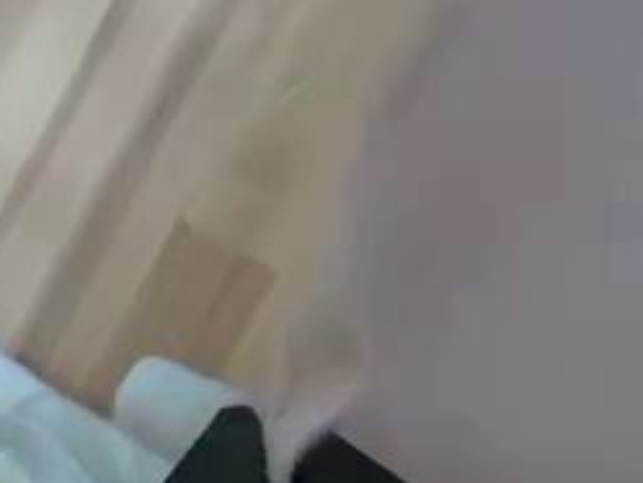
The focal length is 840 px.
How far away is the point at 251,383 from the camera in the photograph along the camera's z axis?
0.216 meters

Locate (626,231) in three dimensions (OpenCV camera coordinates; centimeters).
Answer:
(5.9, -0.2, 18.2)

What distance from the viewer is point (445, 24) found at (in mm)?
224

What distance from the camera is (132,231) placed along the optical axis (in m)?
0.259

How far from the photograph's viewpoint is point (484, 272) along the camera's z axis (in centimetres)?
19.3

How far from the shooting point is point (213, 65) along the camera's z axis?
26.7 cm

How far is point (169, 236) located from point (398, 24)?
0.285ft

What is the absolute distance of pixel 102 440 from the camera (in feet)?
0.674

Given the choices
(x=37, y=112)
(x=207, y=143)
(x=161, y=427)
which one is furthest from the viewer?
(x=37, y=112)

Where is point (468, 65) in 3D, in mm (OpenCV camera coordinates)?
(34, -42, 215)

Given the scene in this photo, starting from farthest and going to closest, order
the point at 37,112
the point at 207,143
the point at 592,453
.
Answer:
the point at 37,112 → the point at 207,143 → the point at 592,453

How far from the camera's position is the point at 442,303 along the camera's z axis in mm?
195

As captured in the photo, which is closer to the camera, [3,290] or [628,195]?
[628,195]

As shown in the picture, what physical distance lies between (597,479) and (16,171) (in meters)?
0.226

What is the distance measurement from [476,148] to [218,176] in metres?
0.078

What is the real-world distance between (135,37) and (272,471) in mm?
237

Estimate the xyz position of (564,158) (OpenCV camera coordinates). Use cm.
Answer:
(5.0, -1.7, 19.4)

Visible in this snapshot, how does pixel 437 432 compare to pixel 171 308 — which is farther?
pixel 171 308

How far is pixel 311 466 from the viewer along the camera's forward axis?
8.5 cm

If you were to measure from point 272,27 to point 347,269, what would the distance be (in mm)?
89

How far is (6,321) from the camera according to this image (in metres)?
0.276

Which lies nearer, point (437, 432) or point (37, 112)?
point (437, 432)

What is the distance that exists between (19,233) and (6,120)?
57 mm
